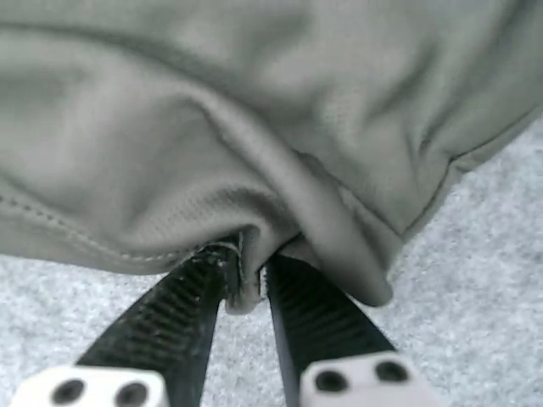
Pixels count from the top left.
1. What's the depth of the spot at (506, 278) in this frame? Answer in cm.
About 13.3 centimetres from the camera.
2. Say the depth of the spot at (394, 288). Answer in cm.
I'd say 13.4 centimetres.
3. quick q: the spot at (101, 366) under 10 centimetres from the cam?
yes
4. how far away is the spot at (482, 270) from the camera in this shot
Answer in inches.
Approximately 5.2 inches.
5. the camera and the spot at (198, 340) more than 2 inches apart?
yes
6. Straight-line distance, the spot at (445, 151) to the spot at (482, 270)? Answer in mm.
The distance is about 48 millimetres.
